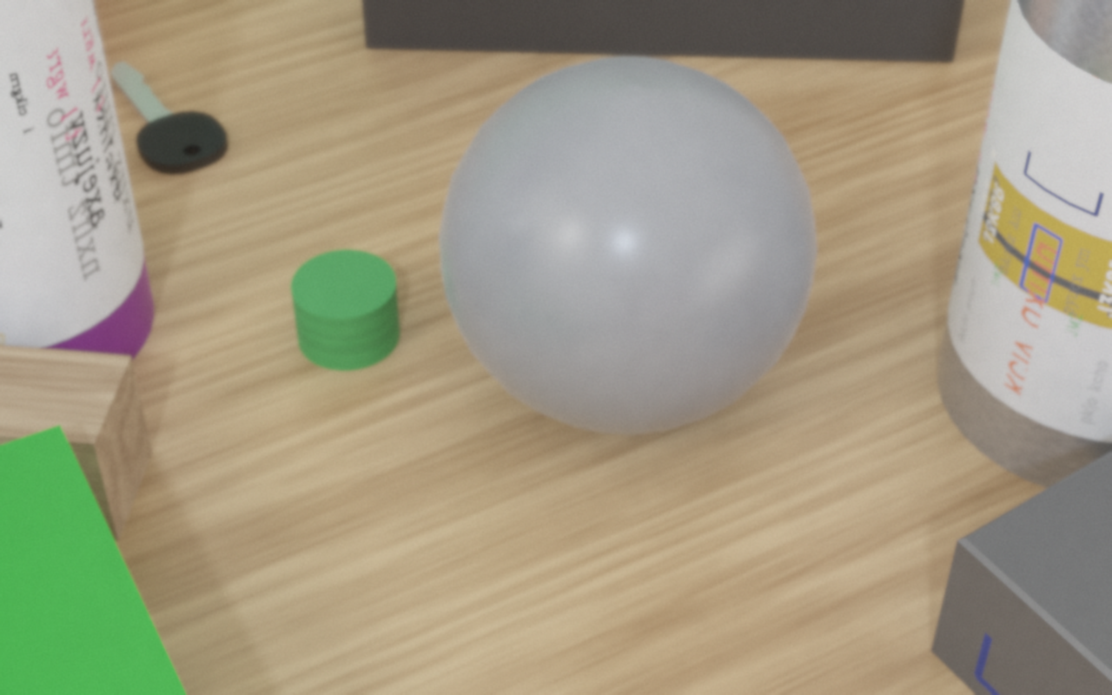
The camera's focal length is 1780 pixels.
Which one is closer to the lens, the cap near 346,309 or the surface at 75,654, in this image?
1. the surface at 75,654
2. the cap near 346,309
1. the surface at 75,654

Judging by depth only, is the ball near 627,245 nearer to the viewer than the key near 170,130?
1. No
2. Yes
2. Yes

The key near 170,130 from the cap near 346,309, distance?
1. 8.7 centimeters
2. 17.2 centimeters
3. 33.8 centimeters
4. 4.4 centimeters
1. 8.7 centimeters

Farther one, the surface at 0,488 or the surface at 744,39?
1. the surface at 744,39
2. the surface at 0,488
1. the surface at 744,39

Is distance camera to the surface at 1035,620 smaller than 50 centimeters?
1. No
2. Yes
2. Yes

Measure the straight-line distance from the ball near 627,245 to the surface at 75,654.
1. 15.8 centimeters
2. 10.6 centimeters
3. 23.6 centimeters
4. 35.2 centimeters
2. 10.6 centimeters

